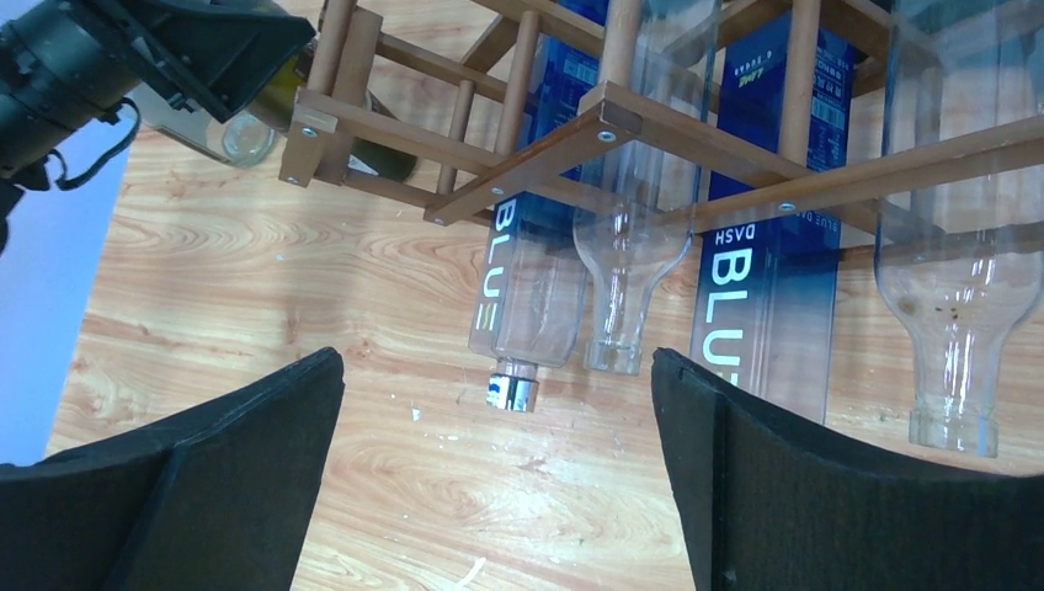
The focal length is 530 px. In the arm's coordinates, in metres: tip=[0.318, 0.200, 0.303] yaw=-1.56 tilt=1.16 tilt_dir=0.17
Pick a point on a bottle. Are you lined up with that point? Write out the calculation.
Bottle: at (534, 280)
Spot straight below the gripper: (633, 410)
Offset right in the picture ≈ -0.047 m
Offset up in the picture ≈ 0.081 m
Picture right, in the arm's axes = (cos(yaw), sin(yaw)) = (cos(-1.56), sin(-1.56)) = (0.011, -1.000)
Picture up, in the arm's axes = (-sin(yaw), cos(yaw)) = (1.000, 0.011)
Move = offset right × picture right + offset up × picture up = -0.047 × (0.011, -1.000) + 0.081 × (1.000, 0.011) = (0.080, 0.048) m
New position = tip + move = (0.318, 0.200) + (0.080, 0.048) = (0.398, 0.248) m
Length of the move = √(0.080² + 0.048²) = 0.093 m
Lined up (within 0.02 m)? 0.093 ≥ 0.02, so no
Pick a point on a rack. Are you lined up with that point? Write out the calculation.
Rack: at (621, 117)
Spot straight below the gripper: (633, 410)
Offset right in the picture ≈ 0.032 m, after correcting for the viewing angle (in raw pixels, the point is left of the landing spot)
Offset up in the picture ≈ 0.101 m
Picture right, in the arm's axes = (cos(yaw), sin(yaw)) = (cos(-1.56), sin(-1.56)) = (0.011, -1.000)
Picture up, in the arm's axes = (-sin(yaw), cos(yaw)) = (1.000, 0.011)
Move = offset right × picture right + offset up × picture up = 0.032 × (0.011, -1.000) + 0.101 × (1.000, 0.011) = (0.101, -0.031) m
New position = tip + move = (0.318, 0.200) + (0.101, -0.031) = (0.419, 0.169) m
Length of the move = √(0.101² + (-0.031)²) = 0.106 m
Lined up (within 0.02 m)? 0.106 ≥ 0.02, so no
